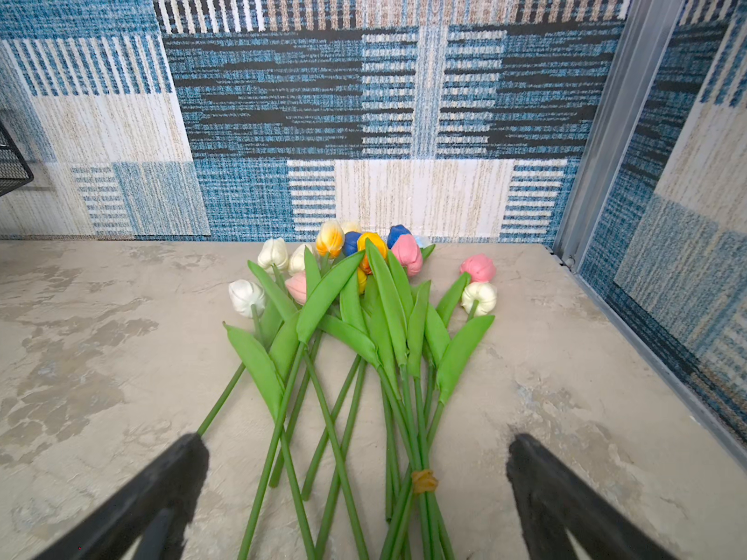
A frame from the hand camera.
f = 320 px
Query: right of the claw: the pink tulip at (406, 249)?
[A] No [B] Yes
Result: [B]
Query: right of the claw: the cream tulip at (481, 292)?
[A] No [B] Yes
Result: [B]
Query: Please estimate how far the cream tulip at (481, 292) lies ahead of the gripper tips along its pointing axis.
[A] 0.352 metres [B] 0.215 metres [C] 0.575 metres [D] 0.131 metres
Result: [B]
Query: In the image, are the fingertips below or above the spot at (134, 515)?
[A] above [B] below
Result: [A]
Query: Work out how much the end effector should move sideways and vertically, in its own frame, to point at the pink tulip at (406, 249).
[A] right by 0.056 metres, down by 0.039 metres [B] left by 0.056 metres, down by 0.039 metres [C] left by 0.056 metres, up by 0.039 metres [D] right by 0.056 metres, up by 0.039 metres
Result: [A]
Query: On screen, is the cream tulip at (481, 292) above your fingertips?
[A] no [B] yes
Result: [B]
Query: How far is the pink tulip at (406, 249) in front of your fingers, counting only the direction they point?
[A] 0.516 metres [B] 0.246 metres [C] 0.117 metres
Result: [B]
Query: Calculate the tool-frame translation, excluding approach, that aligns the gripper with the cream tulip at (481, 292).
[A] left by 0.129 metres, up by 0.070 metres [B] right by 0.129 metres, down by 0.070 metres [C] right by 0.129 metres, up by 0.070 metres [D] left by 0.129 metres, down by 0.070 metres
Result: [B]
